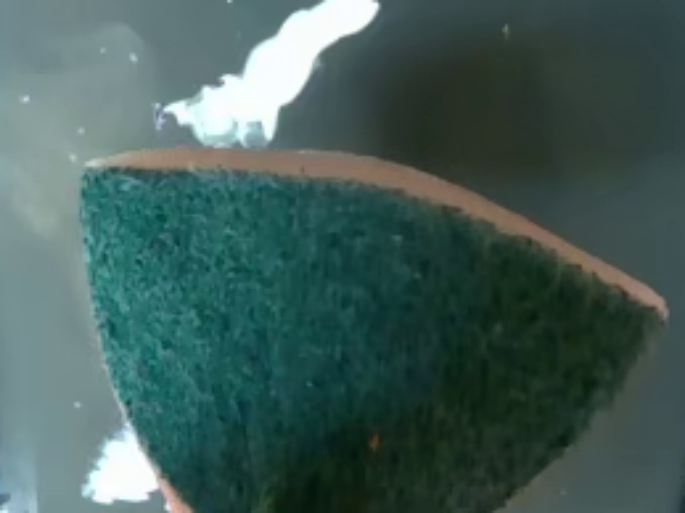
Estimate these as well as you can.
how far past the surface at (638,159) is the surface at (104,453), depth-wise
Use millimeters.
35
